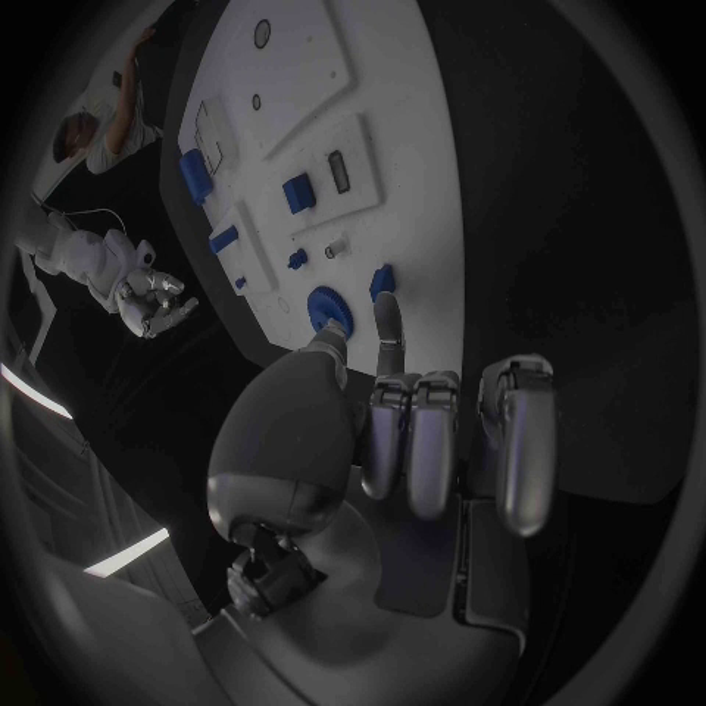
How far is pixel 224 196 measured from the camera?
21.9 centimetres

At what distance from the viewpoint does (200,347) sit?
1.11 metres

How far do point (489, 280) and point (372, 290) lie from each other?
3.42 inches

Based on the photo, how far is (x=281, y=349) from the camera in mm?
431

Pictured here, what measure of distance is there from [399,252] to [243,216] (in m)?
0.20

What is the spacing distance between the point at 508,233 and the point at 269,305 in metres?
0.34

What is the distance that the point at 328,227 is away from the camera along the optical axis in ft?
0.55

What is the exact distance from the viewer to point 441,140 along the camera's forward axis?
84 millimetres

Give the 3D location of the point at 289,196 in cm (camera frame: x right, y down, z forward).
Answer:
(-5.3, -10.0, 13.6)

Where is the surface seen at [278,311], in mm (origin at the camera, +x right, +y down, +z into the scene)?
(-132, -58, 324)

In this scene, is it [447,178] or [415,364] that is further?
[415,364]

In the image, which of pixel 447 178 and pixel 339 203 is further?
pixel 339 203

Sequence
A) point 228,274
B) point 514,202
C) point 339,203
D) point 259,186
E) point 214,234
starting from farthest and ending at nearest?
point 228,274 → point 214,234 → point 259,186 → point 339,203 → point 514,202

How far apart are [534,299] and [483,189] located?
0.07 m

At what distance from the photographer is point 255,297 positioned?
1.151 ft

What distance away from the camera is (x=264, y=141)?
13.1 centimetres

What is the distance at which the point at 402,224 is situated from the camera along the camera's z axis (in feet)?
0.43

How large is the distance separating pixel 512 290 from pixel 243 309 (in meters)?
0.50

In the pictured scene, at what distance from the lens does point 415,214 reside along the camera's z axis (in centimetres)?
12.1

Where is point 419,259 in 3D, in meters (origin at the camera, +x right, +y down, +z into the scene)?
(0.047, -0.056, 0.140)

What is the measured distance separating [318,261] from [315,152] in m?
0.09

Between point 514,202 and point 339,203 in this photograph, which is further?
point 339,203

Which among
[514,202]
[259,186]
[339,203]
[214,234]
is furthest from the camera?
[214,234]
